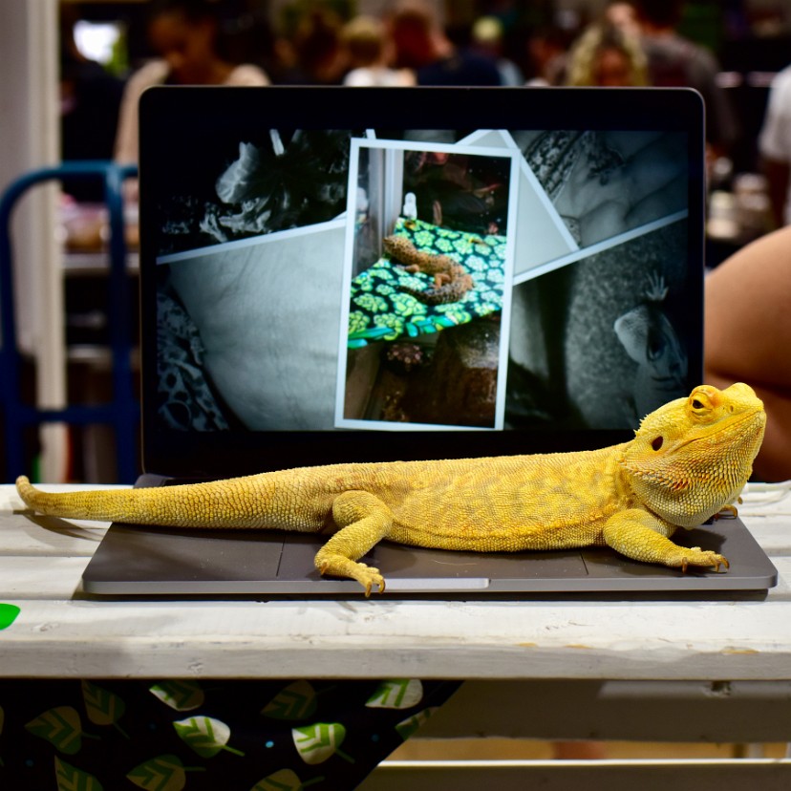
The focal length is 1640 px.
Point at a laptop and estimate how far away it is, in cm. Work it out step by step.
Location: (398, 335)
Endpoints: (145, 369), (699, 249)
Size in pixels = sqrt((699 - 145)^2 + (369 - 249)^2) = 567 px
Physical size ≈ 34.7 cm
Distance from the camera = focal length * physical size / size in pixels = 1640 * 34.7 / 567 = 100.4 cm
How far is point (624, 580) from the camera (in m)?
0.864
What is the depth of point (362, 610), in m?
0.854
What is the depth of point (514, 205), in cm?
100.3
